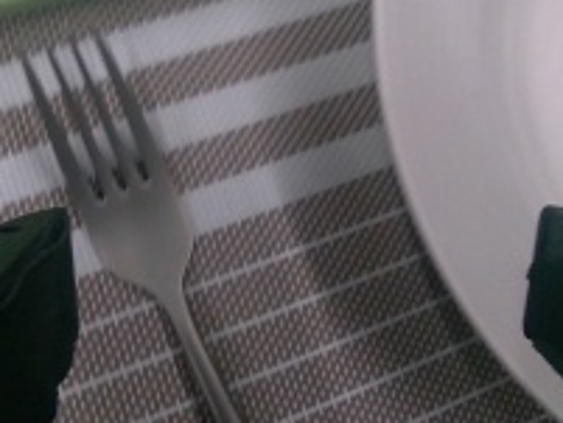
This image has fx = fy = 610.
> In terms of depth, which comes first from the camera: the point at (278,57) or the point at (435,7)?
the point at (435,7)
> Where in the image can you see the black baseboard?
no black baseboard in this image
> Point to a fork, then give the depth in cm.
(138,217), 14.7 cm
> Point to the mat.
(329,343)
